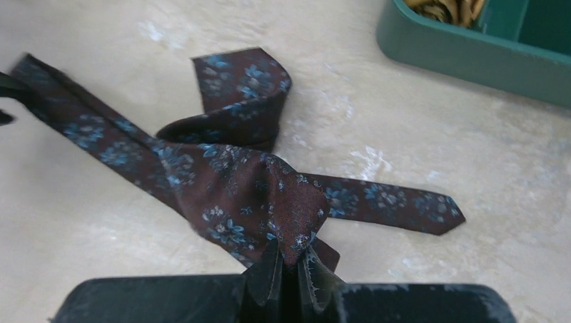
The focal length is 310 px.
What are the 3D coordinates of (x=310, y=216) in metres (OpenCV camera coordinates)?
(0.011, 0.024, 0.132)

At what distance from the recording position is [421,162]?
10.06 inches

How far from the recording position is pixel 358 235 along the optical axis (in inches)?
10.14

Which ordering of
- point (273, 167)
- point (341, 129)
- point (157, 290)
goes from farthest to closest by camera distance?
point (341, 129) → point (273, 167) → point (157, 290)

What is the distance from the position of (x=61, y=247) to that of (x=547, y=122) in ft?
1.421

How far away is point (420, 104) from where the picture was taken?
0.844 feet

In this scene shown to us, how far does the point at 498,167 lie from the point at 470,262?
0.273ft

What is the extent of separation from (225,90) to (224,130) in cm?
5.3

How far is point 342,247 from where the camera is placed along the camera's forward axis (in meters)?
0.258

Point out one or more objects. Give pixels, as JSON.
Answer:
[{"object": "tie", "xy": [223, 186]}, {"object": "yellowish roll", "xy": [445, 4]}]

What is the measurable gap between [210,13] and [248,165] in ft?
0.628

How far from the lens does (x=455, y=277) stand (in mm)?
250

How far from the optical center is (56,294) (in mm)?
277

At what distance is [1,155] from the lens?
28.5cm

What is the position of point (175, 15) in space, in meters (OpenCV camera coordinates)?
(-0.096, -0.129, 0.277)

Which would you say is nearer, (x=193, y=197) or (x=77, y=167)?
(x=193, y=197)

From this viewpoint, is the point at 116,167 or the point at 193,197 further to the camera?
the point at 116,167

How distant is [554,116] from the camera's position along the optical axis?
0.814 ft
